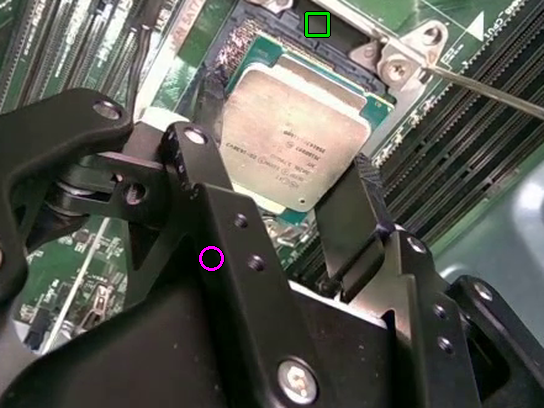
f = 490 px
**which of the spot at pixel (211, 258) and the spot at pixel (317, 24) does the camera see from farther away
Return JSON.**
{"result": "spot at pixel (317, 24)"}

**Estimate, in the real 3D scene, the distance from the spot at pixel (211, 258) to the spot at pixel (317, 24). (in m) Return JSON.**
{"result_m": 0.086}

